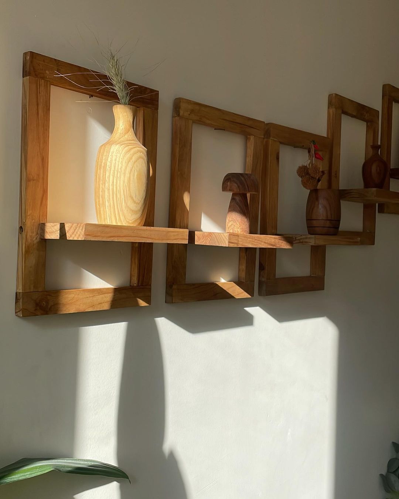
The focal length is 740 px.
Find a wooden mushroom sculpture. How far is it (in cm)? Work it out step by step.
Pixel: (239, 200)
Opposite edges: (236, 232), (241, 173)
Span in the image = sqrt((241 - 236)^2 + (232 - 173)^2) = 59 px
Real span: about 11.2 cm
Depth = focal length * real span / span in the image = 740 * 11.2 / 59 = 140.5 cm
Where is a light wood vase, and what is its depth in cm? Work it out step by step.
Pixel: (122, 174)
Opposite edges: (120, 224), (124, 105)
Span in the image = sqrt((124 - 120)^2 + (224 - 105)^2) = 119 px
Real span: about 19.3 cm
Depth = focal length * real span / span in the image = 740 * 19.3 / 119 = 120.0 cm
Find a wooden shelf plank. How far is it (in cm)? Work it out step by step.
Pixel: (112, 233)
Opposite edges: (40, 230), (187, 236)
Span in the image = sqrt((187 - 40)^2 + (236 - 230)^2) = 147 px
Real span: about 23.3 cm
Depth = focal length * real span / span in the image = 740 * 23.3 / 147 = 117.3 cm
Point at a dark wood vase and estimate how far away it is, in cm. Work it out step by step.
Pixel: (323, 211)
Opposite edges: (322, 235), (324, 188)
Span in the image = sqrt((324 - 322)^2 + (235 - 188)^2) = 47 px
Real span: about 10.0 cm
Depth = focal length * real span / span in the image = 740 * 10.0 / 47 = 157.4 cm
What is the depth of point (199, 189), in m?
1.467
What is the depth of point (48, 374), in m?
1.264
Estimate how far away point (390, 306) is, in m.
2.040
